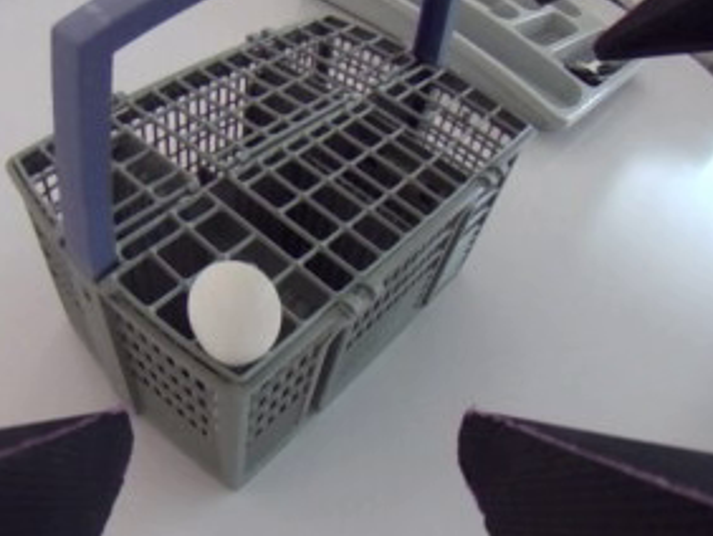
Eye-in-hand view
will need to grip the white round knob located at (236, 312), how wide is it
3 cm.

